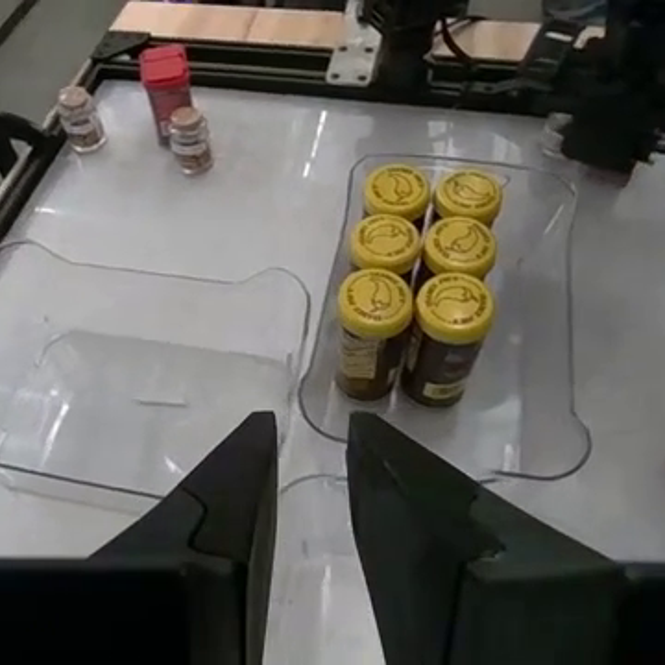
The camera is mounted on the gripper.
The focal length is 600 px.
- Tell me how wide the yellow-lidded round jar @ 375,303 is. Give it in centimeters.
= 4.3
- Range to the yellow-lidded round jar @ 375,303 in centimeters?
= 39.1
